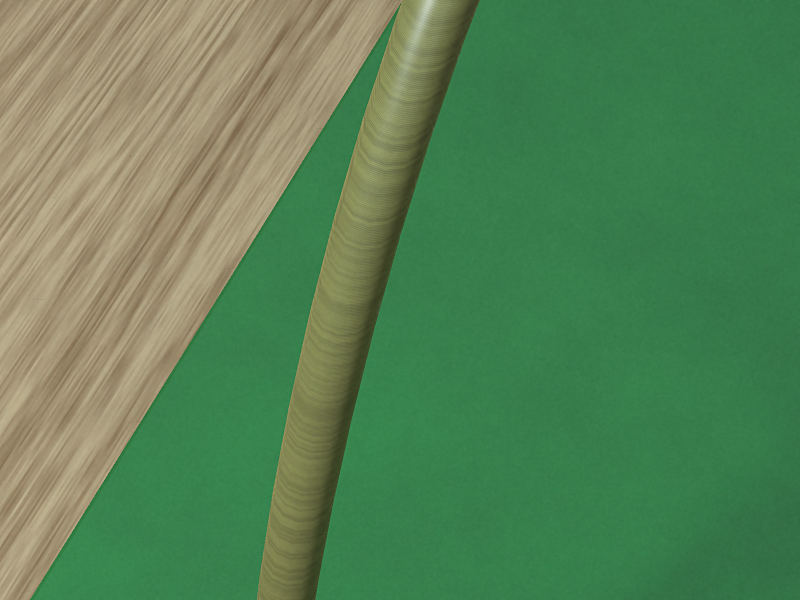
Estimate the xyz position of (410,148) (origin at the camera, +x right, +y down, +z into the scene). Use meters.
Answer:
(0.002, -0.030, 0.420)

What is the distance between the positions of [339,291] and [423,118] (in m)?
0.044

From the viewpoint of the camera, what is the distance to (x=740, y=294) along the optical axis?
2.769ft

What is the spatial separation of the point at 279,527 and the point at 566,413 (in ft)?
1.105

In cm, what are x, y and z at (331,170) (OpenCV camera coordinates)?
(-2.8, -5.3, 87.0)

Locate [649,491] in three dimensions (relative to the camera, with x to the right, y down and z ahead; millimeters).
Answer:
(94, 72, 794)

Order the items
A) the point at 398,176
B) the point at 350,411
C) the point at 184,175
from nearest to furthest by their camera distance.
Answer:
the point at 398,176 < the point at 350,411 < the point at 184,175

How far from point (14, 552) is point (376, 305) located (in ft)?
3.670

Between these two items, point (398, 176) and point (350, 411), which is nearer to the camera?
point (398, 176)

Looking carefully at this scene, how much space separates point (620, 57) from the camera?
35.77 inches

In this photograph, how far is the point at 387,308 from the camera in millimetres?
834

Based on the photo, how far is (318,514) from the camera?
48.3cm

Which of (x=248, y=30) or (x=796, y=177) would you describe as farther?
(x=248, y=30)

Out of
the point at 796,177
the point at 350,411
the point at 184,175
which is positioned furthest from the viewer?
the point at 184,175

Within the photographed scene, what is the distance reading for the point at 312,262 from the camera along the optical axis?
2.773 ft

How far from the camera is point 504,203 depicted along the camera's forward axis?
864 mm

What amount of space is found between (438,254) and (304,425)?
39.1 cm

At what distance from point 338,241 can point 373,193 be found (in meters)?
0.015

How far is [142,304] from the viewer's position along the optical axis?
163.3cm

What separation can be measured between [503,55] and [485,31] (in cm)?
1.5

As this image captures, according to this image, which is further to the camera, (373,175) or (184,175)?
(184,175)

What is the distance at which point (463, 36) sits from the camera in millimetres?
414

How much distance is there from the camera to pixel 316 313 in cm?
44.6
